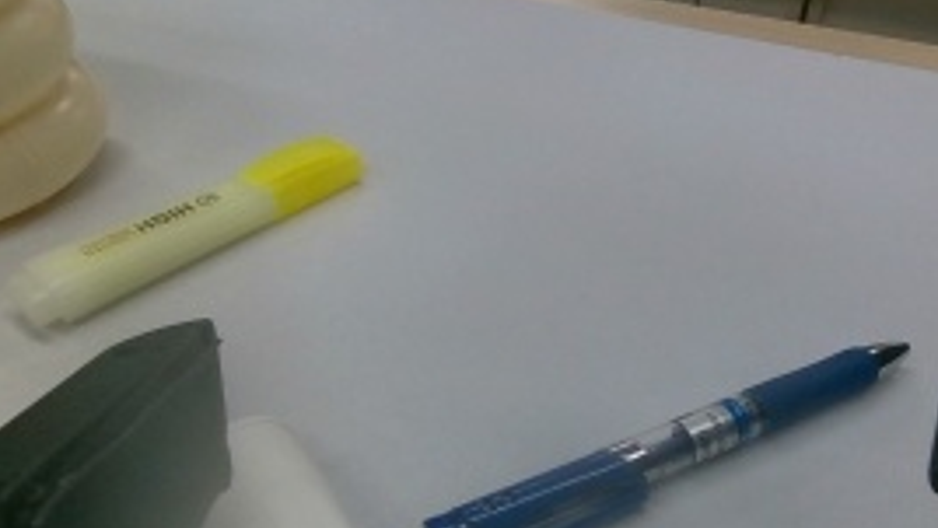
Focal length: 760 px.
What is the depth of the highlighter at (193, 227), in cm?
24.6
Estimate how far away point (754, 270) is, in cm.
24.4
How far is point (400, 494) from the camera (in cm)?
17.7
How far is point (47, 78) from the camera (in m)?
0.26
